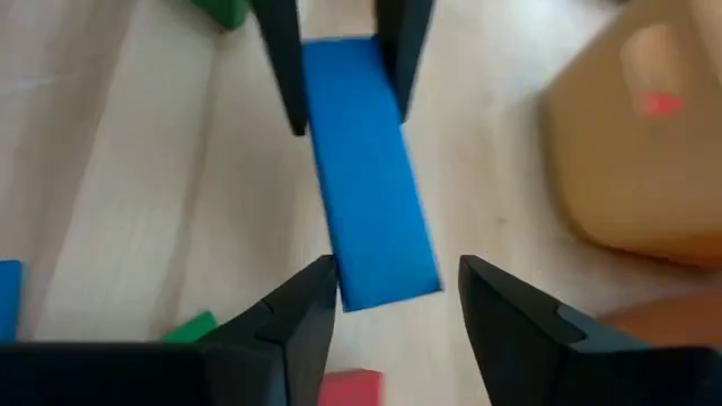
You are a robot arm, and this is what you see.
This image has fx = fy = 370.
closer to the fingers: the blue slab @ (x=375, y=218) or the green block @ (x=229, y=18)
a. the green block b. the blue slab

b. the blue slab

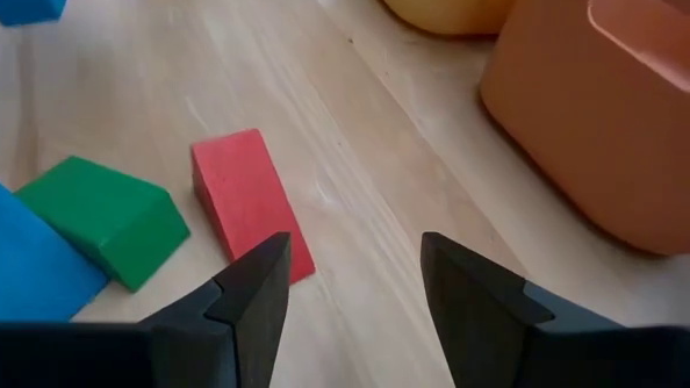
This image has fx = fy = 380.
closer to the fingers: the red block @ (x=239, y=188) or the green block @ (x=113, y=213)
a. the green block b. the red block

b. the red block

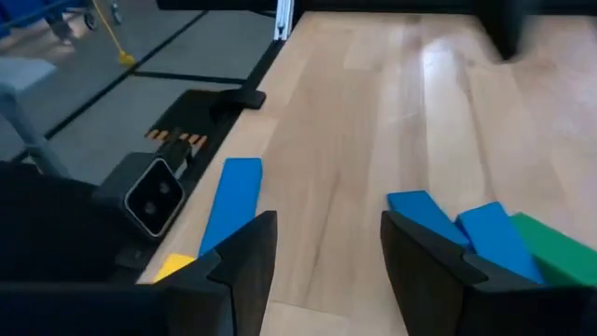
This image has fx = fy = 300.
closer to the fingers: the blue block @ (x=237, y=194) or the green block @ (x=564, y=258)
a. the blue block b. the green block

a. the blue block

